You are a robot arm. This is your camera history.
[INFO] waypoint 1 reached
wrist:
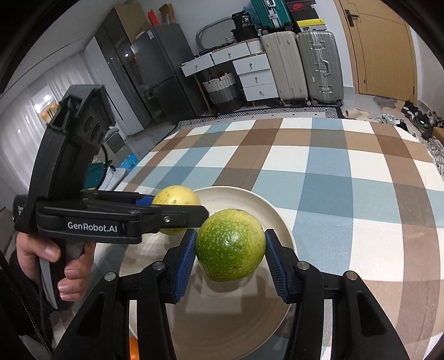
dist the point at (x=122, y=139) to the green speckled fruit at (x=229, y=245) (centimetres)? 205.9cm
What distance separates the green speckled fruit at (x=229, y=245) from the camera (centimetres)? 9.8cm
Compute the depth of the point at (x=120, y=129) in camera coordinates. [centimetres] 286.5cm
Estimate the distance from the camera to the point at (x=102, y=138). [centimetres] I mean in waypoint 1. 12.6cm
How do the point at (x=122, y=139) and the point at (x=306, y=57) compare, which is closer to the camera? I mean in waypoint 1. the point at (x=306, y=57)
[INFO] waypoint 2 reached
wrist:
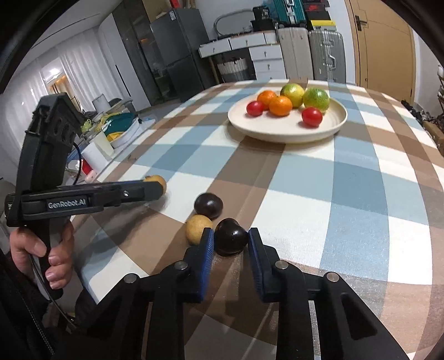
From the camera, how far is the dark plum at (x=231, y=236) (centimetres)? 11.6cm
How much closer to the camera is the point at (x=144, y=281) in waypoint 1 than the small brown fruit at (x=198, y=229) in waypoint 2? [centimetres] 7.2cm
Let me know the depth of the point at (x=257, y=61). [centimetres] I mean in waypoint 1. 125.6cm
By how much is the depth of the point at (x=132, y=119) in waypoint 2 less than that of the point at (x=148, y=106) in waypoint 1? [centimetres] 158.6cm
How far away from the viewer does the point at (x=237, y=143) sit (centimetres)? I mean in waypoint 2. 24.4cm
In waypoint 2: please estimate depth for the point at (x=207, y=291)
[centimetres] 11.5cm
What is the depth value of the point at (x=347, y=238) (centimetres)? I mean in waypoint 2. 11.4cm
